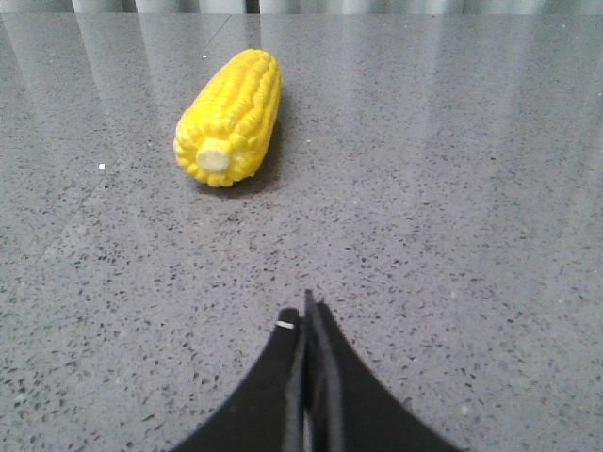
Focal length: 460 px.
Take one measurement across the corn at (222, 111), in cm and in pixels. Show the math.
True span ≈ 4.9 cm
Edges: (196, 98), (270, 135)
Span in pixels = √((270 − 196)² + (135 − 98)²) = 83 px
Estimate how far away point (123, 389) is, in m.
0.160
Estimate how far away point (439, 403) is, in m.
0.155
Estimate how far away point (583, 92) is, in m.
0.387
